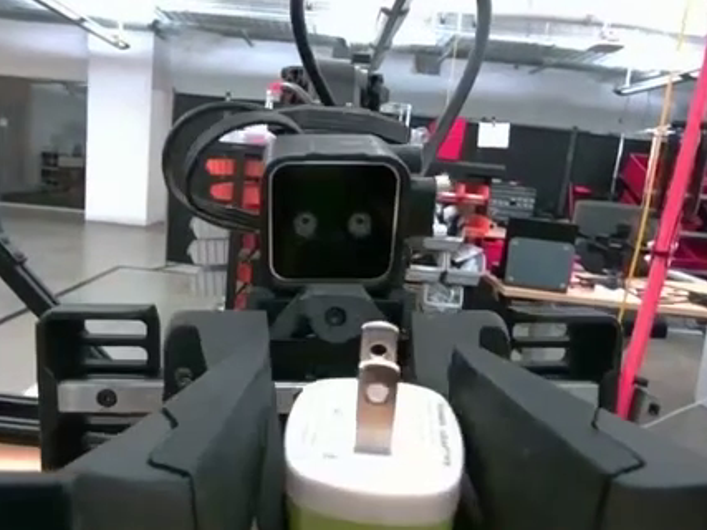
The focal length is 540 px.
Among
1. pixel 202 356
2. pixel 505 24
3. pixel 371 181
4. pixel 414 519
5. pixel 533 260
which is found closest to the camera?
pixel 414 519

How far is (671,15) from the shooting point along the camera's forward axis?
4.296 m

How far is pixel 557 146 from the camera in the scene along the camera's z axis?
479.8 cm

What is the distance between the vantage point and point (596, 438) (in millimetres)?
68

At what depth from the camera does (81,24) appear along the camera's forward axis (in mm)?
4565

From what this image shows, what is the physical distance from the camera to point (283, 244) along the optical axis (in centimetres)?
18.3

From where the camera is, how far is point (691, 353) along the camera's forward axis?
3.829 meters

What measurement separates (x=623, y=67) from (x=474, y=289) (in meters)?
3.678

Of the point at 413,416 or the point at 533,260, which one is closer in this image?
the point at 413,416

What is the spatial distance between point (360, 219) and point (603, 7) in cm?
493.1

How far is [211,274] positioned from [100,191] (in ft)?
10.081

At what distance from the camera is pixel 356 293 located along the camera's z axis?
0.191m

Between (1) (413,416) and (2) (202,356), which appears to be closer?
(1) (413,416)

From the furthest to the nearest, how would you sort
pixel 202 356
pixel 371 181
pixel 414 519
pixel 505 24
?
pixel 505 24
pixel 371 181
pixel 202 356
pixel 414 519

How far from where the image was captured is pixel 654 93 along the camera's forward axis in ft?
16.176

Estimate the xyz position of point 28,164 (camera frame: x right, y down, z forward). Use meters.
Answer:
(-3.202, -0.990, 4.994)

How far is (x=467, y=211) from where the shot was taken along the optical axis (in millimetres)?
2142

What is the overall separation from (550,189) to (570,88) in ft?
2.985

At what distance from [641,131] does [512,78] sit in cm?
124.5

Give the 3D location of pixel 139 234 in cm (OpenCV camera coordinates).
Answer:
(-207.0, -29.6, 500.7)

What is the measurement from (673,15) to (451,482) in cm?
521.5

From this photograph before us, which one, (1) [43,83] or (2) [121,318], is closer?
(2) [121,318]

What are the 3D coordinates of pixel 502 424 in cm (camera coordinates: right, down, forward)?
(2.3, 2.5, 8.4)
